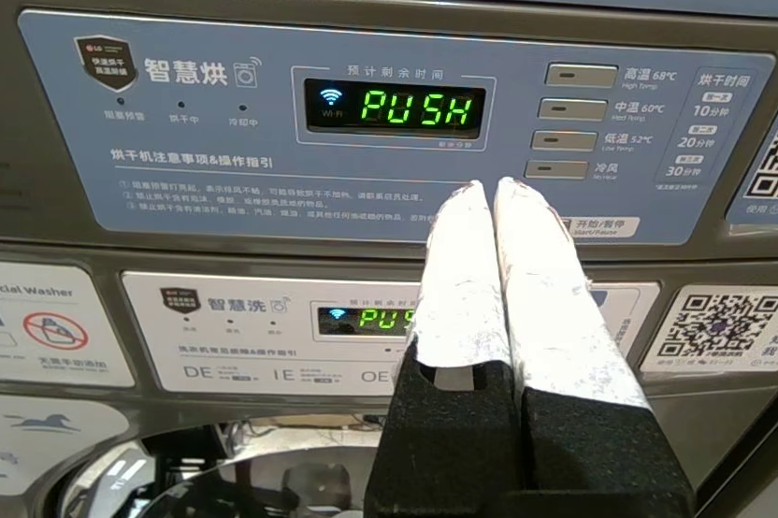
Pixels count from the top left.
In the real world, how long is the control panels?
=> 28.2 centimeters
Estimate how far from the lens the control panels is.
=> 24.5 centimeters
